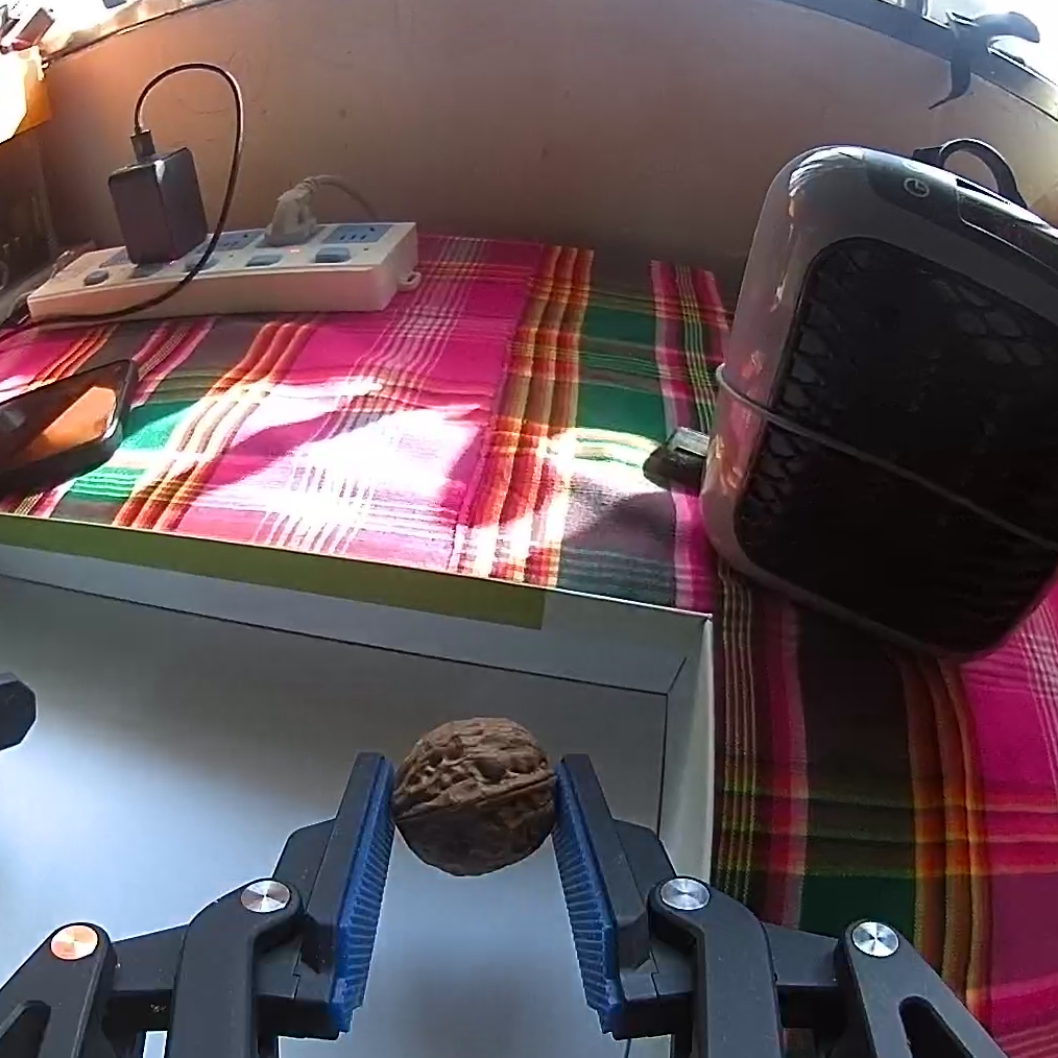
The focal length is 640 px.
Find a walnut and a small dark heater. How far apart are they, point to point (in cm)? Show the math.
Walnut: at (473, 786), depth ≈ 10.6 cm
Small dark heater: at (937, 381), depth ≈ 10.9 cm
Gap in the image plane ≈ 13.3 cm
Depth gap = 10.9 - 10.6 = 0.3 cm
Total distance = sqrt(gap in the image plane^2 + depth gap^2) = sqrt(13.3^2 + 0.3^2) = 13.3 cm
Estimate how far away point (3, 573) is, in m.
0.191
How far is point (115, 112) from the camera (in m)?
0.350
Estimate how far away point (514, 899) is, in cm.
13.3
